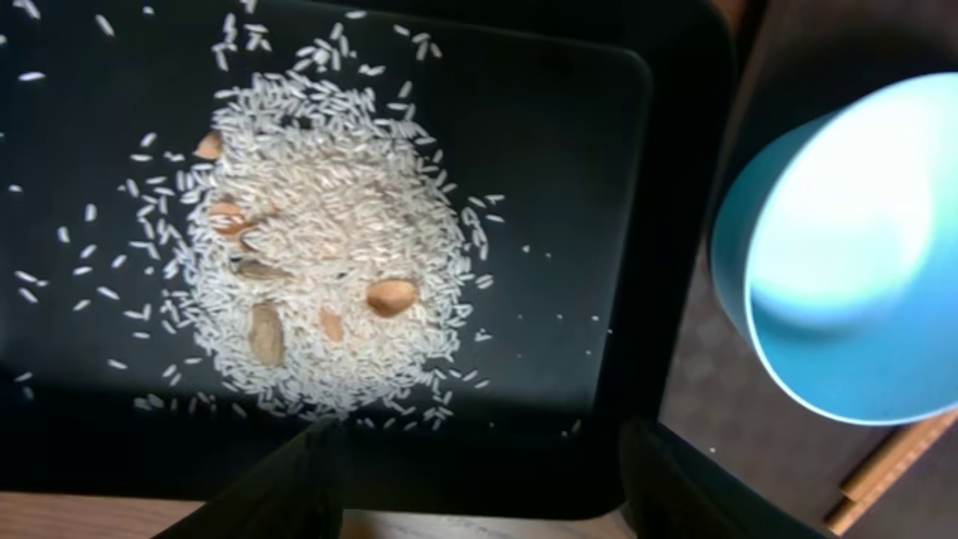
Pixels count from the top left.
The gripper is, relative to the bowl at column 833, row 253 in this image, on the left.
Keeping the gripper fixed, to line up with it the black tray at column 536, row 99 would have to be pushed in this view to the left.
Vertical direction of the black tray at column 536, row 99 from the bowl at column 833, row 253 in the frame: up
